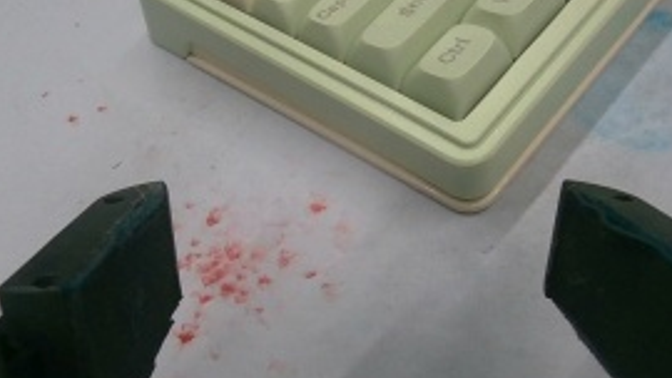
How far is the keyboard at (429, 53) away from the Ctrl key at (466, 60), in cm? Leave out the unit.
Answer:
1.0
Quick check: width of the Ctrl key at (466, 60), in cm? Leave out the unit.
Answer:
2.2
